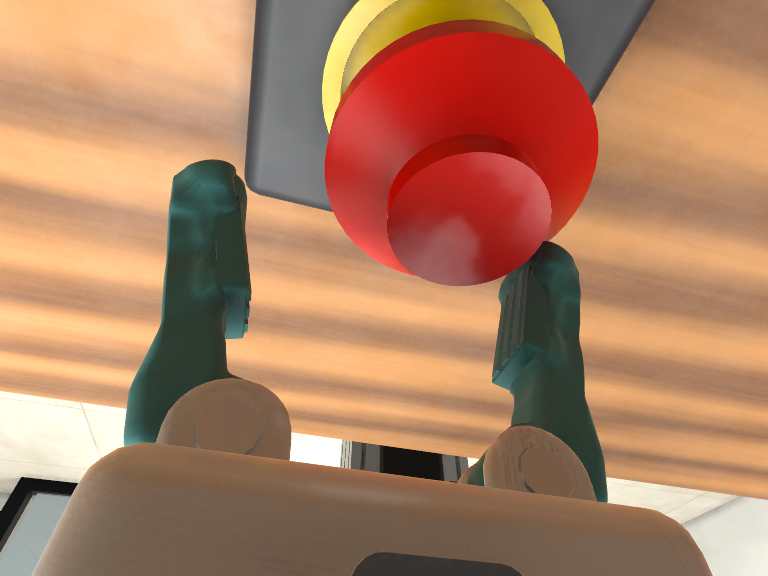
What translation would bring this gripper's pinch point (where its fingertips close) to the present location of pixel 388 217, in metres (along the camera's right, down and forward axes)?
(0.001, -0.001, -0.025)

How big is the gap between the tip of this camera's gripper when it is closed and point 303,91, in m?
0.07

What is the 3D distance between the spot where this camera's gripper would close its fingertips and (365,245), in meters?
0.007

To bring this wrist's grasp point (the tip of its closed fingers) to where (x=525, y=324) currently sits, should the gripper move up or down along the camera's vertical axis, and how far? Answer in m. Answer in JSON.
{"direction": "down", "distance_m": 0.023}

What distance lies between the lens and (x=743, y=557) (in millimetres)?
2266

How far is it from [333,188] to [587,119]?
0.202 feet

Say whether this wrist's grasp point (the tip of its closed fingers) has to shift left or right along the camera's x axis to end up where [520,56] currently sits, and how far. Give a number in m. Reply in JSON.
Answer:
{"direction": "right", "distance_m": 0.028}

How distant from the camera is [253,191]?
0.600 feet

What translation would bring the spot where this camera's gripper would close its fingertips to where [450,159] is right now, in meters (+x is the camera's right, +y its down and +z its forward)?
(0.013, -0.011, -0.034)

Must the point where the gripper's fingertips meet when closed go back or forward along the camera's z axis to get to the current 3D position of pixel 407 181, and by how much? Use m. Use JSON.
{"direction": "back", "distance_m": 0.031}

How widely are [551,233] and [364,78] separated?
0.06 metres

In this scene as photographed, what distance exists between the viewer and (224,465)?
46 mm

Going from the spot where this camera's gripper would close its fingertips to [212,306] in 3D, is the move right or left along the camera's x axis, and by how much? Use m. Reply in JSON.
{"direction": "left", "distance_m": 0.031}

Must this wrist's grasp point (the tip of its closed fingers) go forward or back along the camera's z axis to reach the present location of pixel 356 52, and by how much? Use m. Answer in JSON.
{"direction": "forward", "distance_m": 0.019}

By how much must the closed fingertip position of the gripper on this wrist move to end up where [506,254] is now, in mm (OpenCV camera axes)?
(29, 7, -18)

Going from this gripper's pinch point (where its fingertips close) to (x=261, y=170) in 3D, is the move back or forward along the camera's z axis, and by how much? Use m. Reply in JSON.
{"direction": "forward", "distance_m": 0.051}

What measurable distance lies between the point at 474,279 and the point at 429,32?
5.6cm

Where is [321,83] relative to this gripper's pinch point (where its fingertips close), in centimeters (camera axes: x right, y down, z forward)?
(-2.1, -5.5, 2.9)

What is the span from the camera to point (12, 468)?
218.6cm

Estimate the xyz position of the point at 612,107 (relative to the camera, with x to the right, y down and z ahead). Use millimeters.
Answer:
(88, -69, 170)
